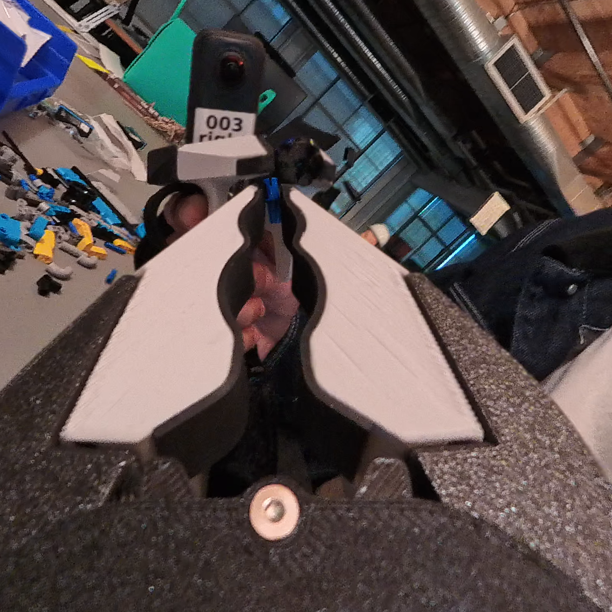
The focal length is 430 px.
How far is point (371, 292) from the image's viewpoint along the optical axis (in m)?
0.092

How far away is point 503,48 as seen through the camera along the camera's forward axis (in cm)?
331.2

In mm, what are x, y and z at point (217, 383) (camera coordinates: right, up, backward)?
(-15, -11, -74)

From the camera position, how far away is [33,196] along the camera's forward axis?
378 mm

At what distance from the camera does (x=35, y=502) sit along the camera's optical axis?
59 mm

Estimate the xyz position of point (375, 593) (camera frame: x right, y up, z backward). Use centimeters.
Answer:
(0.7, -2.8, -5.2)

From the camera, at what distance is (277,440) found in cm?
38.6

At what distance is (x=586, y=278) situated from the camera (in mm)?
364

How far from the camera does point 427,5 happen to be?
330.5 cm

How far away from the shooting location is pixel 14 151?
405 mm

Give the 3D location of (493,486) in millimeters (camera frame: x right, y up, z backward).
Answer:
(25, -22, -65)

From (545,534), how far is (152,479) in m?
0.050

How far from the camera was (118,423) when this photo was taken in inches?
2.67
